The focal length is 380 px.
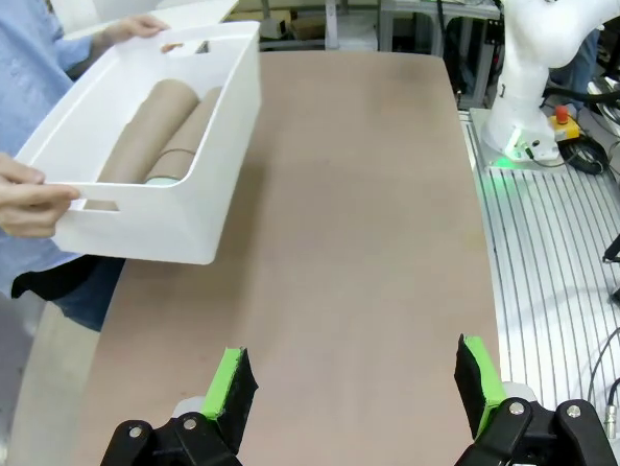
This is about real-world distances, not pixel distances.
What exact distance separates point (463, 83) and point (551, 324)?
1.939 metres

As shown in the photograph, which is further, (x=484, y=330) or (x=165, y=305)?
(x=165, y=305)

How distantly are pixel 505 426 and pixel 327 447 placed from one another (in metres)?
0.406

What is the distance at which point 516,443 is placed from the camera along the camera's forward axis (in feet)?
0.227

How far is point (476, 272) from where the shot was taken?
540mm

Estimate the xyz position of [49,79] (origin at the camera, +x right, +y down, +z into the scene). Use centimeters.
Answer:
(-42.6, -25.1, 48.0)

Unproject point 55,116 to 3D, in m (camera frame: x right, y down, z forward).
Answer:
(-0.344, -0.158, 0.415)

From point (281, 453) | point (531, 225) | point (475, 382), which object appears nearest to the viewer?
point (475, 382)

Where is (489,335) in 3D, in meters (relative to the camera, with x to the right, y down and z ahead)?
(0.252, 0.144, 0.479)

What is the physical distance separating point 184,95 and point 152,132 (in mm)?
98

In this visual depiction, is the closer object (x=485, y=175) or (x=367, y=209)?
(x=367, y=209)

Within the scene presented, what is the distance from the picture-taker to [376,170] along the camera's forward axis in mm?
677

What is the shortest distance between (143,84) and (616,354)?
1019mm

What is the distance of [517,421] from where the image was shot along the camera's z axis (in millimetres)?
76

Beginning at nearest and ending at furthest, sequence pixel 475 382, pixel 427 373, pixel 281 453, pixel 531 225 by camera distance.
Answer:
pixel 475 382
pixel 281 453
pixel 427 373
pixel 531 225

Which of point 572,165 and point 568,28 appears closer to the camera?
point 568,28

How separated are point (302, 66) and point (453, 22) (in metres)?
1.704

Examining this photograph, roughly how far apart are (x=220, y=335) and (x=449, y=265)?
35.6 centimetres

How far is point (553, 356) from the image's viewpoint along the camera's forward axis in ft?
1.864

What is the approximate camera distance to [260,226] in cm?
62.7

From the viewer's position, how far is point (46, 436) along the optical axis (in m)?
1.222

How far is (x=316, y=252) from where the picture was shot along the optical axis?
0.587 m

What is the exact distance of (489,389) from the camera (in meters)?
0.093
